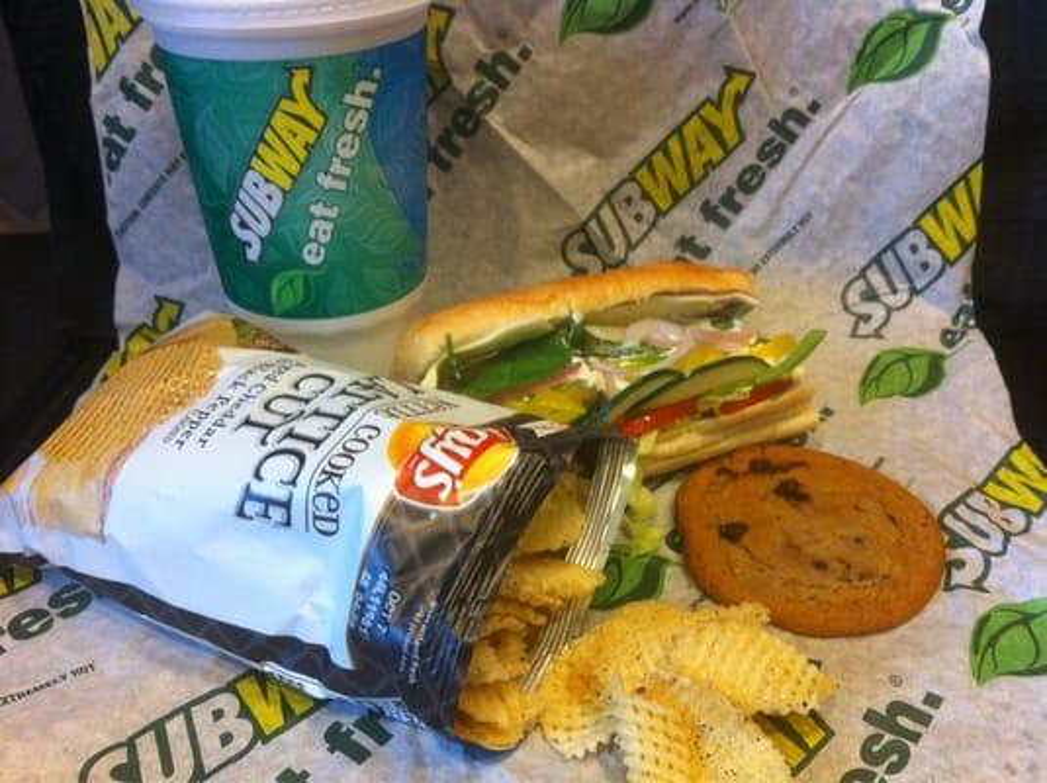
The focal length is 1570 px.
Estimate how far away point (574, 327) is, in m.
0.539
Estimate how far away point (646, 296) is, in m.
0.553
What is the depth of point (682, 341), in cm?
55.2
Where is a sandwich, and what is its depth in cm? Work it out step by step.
Pixel: (625, 361)
Opposite edges: (402, 337), (809, 384)
Apparent span = sqrt((809 - 402)^2 + (384 - 337)^2) = 410 px
Real span ≈ 13.9 cm
Distance = focal length * real span / apparent span = 1570 * 13.9 / 410 = 53.2 cm
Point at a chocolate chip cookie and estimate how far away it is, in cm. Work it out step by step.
Pixel: (809, 539)
Opposite edges: (678, 502), (940, 576)
Apparent span = sqrt((940 - 678)^2 + (576 - 502)^2) = 272 px
Real span ≈ 8.4 cm
Distance = focal length * real span / apparent span = 1570 * 8.4 / 272 = 48.5 cm
